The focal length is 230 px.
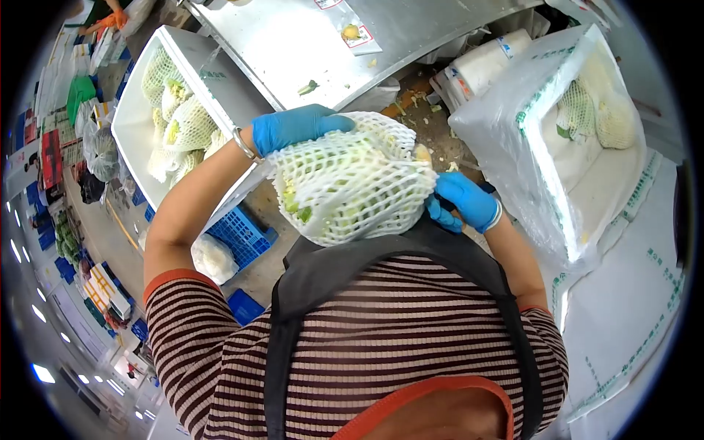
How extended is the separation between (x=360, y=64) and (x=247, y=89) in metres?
0.319

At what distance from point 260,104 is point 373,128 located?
0.399 meters

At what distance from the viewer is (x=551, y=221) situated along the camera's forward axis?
34.9 centimetres

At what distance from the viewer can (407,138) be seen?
311 millimetres

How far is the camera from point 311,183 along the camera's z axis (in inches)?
9.33

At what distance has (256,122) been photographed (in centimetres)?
24.3

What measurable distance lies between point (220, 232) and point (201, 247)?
0.810ft

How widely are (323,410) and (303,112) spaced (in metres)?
0.320

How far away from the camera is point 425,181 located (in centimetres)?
23.5

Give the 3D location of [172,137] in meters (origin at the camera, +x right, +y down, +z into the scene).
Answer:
(-0.476, -0.220, 0.446)

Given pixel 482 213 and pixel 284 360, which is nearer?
pixel 284 360

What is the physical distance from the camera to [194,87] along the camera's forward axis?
1.225ft

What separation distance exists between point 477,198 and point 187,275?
0.380 meters

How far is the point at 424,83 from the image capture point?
1.133 meters

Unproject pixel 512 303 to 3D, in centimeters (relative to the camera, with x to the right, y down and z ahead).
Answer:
(16.6, 8.6, 17.0)

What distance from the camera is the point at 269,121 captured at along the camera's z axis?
0.246 meters

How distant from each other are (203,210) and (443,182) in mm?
322

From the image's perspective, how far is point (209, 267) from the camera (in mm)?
1355

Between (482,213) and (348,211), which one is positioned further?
(482,213)

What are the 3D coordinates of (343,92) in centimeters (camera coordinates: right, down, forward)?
(-0.9, -32.1, 51.7)

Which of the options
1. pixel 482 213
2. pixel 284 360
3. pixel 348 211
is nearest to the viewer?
pixel 284 360

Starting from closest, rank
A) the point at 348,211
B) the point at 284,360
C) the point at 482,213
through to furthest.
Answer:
the point at 284,360
the point at 348,211
the point at 482,213
